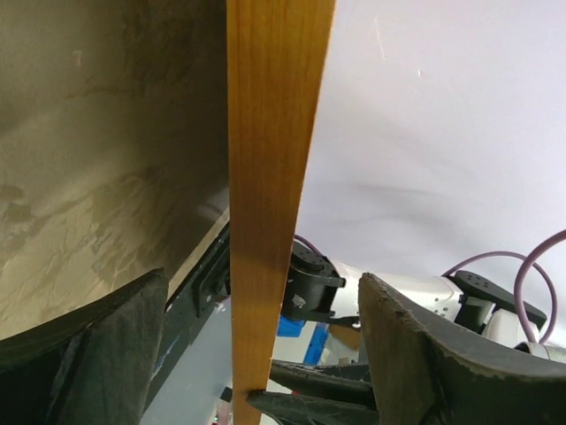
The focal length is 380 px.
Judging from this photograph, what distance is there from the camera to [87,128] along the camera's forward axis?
19.8 centimetres

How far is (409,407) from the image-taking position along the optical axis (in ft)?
0.294

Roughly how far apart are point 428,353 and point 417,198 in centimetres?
67.9

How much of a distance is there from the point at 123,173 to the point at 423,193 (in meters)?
0.592

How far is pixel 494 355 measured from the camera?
7.2 centimetres

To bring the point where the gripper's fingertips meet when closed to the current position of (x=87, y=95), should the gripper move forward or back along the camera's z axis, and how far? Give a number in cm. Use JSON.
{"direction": "forward", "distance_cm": 4.2}

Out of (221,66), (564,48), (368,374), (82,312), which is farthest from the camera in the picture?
(564,48)

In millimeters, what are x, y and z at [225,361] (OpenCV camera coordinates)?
(-112, 294, 745)

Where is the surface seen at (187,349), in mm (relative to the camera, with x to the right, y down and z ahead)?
(-124, 178, 493)

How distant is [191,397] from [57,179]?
504mm

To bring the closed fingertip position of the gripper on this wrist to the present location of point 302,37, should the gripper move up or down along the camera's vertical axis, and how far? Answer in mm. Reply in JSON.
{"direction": "up", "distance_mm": 62}

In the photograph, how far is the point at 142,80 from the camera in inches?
8.92

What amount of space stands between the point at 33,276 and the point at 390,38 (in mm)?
568

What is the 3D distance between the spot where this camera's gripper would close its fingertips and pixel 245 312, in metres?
0.024

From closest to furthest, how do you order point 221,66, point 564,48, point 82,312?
point 82,312 → point 221,66 → point 564,48

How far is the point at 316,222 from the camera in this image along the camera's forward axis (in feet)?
2.747

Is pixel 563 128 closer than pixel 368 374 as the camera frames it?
No

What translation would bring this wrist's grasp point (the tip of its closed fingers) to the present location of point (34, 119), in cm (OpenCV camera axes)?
(-10.2, -6.6, 1.8)

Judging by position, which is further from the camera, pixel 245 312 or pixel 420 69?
pixel 420 69

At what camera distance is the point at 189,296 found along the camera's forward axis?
430 mm

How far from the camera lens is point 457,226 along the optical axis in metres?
0.720

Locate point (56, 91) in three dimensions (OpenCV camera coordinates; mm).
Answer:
(-103, -55, 172)

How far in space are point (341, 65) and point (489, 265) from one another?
48.3cm

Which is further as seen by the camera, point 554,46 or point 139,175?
point 554,46

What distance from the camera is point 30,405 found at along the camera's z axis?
0.065 meters

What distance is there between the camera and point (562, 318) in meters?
0.765

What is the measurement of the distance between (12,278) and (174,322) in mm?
245
